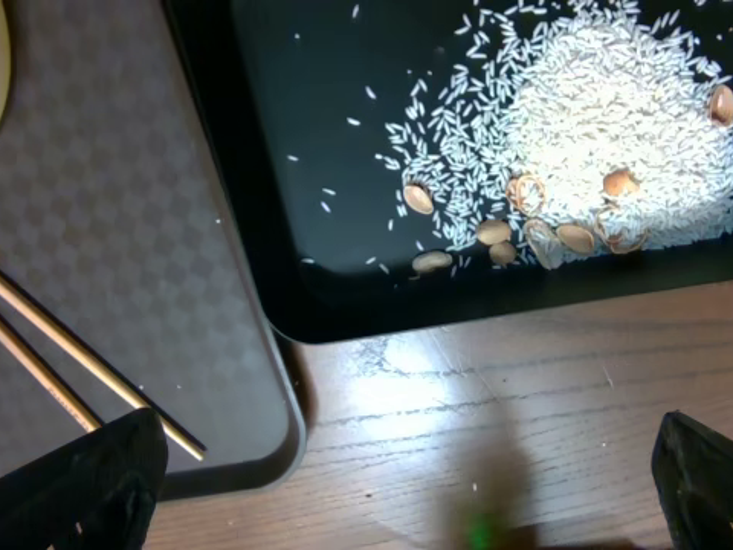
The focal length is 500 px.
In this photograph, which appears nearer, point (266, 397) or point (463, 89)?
point (463, 89)

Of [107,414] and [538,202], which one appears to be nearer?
[538,202]

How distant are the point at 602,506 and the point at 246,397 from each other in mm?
231

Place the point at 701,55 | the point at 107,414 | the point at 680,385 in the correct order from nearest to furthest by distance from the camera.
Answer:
the point at 701,55 < the point at 680,385 < the point at 107,414

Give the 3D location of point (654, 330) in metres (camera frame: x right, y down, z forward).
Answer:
(0.158, 0.031, 0.259)

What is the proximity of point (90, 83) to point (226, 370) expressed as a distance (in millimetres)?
175

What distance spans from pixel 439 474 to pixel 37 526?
0.897ft

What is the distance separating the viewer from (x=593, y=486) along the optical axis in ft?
0.96

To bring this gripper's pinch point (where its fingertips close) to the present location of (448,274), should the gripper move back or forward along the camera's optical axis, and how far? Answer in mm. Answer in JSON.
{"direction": "forward", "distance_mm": 170}

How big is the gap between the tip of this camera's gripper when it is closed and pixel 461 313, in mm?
152

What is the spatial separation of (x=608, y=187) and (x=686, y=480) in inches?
7.29

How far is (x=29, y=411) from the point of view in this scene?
34.5 centimetres

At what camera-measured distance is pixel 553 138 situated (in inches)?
9.23

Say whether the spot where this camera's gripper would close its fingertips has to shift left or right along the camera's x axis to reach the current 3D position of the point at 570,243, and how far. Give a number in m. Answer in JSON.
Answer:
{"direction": "right", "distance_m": 0.098}

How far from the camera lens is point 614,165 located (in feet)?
0.76

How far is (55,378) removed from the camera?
0.33m

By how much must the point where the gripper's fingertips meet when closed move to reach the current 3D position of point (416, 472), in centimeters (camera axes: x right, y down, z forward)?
(2.5, 9.0, 21.6)

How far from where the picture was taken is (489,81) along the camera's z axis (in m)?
0.23

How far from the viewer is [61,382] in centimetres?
33.3

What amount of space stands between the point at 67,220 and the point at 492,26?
0.838ft

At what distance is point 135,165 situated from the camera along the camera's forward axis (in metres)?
0.28

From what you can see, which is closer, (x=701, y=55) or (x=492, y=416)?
(x=701, y=55)

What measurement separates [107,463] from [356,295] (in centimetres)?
20.2

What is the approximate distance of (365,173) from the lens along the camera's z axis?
25.8 cm

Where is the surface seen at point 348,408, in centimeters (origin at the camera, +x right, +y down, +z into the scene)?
(-1.0, 8.2, 30.5)

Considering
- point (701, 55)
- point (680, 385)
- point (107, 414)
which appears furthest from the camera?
point (107, 414)

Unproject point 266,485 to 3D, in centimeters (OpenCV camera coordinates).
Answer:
(-6.2, 13.2, 31.6)
